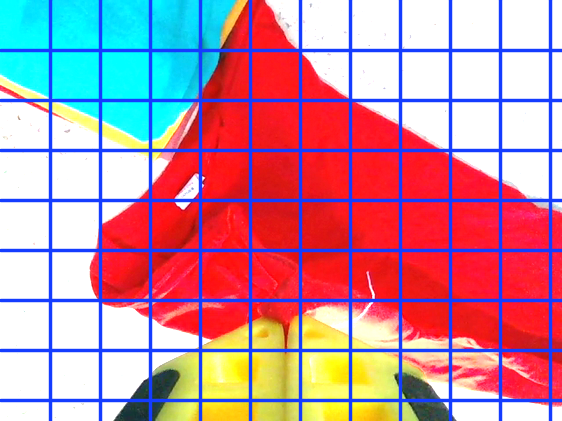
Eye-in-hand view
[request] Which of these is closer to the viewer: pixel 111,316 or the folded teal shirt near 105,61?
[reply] the folded teal shirt near 105,61
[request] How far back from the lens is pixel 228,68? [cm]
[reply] about 24.8 cm
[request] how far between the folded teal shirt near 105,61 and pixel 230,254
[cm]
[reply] about 15.0 cm
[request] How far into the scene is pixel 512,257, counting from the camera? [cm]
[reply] about 39.0 cm
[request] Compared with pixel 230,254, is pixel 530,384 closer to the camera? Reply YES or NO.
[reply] NO
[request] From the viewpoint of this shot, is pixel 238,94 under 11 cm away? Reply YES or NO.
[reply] NO
